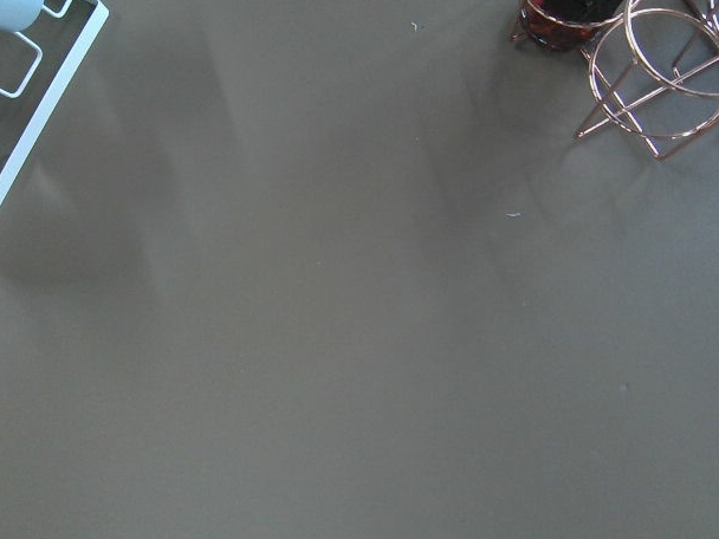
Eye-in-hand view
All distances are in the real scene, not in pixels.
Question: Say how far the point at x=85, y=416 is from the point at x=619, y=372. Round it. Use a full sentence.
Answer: A string stretched from the point at x=85, y=416 to the point at x=619, y=372 would measure 0.38 m.

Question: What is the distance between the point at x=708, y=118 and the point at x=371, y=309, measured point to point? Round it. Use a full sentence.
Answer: The distance of the point at x=708, y=118 from the point at x=371, y=309 is about 0.28 m.

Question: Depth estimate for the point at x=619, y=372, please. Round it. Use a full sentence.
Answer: The picture puts the point at x=619, y=372 at a depth of 0.37 m.

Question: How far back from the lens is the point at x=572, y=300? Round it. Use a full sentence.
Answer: From the viewpoint of this photo, the point at x=572, y=300 is 0.38 m away.

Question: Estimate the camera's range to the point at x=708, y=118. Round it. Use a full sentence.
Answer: In this image, the depth of the point at x=708, y=118 is roughly 0.39 m.

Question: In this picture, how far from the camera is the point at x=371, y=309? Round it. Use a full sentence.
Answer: From the look of it, the point at x=371, y=309 is 0.39 m from the camera.

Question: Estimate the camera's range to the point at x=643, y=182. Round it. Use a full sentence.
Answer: The point at x=643, y=182 is at a depth of 0.39 m.

